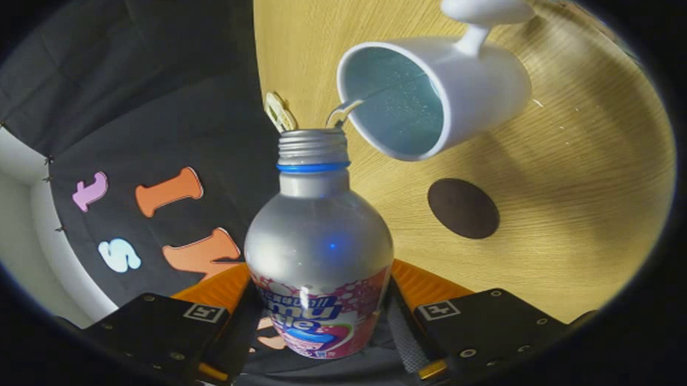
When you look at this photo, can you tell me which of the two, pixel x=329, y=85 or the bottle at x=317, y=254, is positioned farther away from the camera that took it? Pixel x=329, y=85
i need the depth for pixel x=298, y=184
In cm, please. 9.4 cm
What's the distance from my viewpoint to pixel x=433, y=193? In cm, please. 24.0 cm
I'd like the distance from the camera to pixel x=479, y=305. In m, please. 0.075 m
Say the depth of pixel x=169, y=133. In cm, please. 54.6 cm
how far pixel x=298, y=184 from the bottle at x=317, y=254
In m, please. 0.032 m
